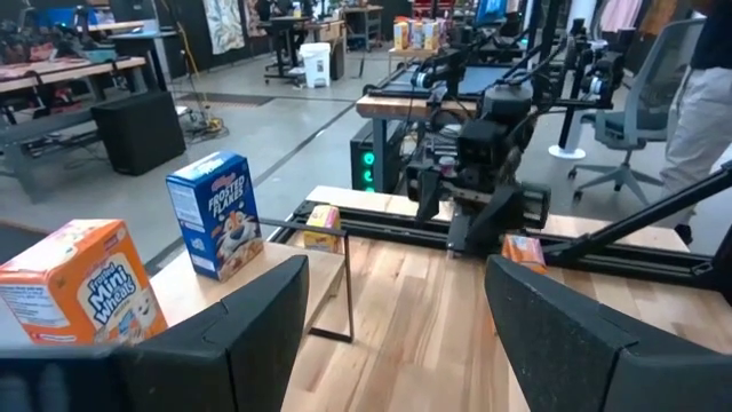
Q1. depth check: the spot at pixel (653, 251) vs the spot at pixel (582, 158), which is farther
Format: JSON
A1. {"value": "spot at pixel (582, 158)"}

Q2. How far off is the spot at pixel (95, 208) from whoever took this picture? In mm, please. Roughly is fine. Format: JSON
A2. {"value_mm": 2590}

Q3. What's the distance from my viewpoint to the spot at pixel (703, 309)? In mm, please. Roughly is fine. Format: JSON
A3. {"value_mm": 546}

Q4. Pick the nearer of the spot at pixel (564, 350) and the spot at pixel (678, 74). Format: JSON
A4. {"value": "spot at pixel (564, 350)"}

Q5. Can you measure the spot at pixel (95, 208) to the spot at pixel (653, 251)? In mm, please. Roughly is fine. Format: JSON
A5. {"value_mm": 3113}

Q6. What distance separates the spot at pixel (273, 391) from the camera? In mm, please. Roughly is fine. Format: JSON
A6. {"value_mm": 79}

